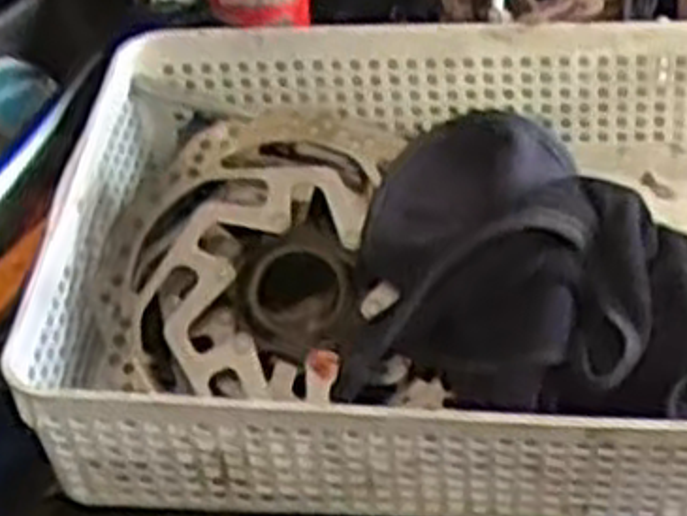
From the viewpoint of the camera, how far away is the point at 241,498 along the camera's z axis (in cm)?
56.3

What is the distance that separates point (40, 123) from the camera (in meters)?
0.842

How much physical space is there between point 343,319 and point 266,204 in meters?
0.062

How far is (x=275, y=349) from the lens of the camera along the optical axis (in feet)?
1.932

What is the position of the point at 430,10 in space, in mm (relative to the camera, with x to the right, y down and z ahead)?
(61, -175, 939)

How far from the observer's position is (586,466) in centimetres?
51.9

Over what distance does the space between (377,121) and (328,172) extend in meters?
0.096

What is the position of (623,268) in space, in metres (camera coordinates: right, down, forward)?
(0.117, 0.005, 0.552)

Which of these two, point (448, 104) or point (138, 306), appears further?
point (448, 104)

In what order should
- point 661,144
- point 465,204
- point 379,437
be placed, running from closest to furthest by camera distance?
1. point 379,437
2. point 465,204
3. point 661,144

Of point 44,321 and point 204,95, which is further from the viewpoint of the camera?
point 204,95

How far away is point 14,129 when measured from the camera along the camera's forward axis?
836 millimetres

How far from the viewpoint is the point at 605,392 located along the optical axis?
0.529 m

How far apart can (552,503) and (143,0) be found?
0.478m

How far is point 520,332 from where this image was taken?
54.5cm

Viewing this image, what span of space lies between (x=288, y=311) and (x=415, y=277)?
0.082 metres

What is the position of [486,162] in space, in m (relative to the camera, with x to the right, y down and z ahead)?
(0.062, -0.041, 0.578)

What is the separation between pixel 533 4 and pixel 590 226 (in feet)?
1.215

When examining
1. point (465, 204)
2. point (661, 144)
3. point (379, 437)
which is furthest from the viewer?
point (661, 144)

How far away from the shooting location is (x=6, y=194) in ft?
2.681

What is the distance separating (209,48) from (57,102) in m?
0.192

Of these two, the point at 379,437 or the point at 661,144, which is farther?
the point at 661,144

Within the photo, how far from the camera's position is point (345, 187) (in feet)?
2.037
